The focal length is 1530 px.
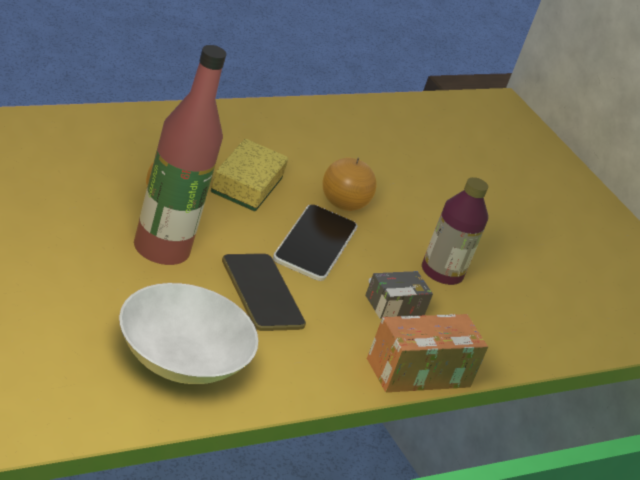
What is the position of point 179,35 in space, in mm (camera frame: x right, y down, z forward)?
(-379, -552, 4144)

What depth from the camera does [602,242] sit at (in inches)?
91.65

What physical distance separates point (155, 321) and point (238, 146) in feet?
1.34

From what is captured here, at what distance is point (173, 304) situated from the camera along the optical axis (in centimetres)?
188.5

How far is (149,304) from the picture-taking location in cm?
186.7

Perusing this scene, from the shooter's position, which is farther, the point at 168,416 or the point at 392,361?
the point at 392,361

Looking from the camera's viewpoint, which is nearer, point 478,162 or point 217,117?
point 217,117

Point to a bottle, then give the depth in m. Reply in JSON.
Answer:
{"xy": [183, 168], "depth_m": 1.901}

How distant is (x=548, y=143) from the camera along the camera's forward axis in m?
2.53

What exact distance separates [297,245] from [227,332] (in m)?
0.25

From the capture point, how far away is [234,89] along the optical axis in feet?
13.10

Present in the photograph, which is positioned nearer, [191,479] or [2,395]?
[2,395]

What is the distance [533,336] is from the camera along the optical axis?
2083 mm

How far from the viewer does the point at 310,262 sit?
2065 millimetres

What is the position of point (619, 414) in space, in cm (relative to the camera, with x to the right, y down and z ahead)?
(48.6, 28.3, 248.8)

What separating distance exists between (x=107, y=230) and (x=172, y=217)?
0.382 ft

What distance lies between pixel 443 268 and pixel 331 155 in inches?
12.01

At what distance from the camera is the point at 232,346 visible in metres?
1.86
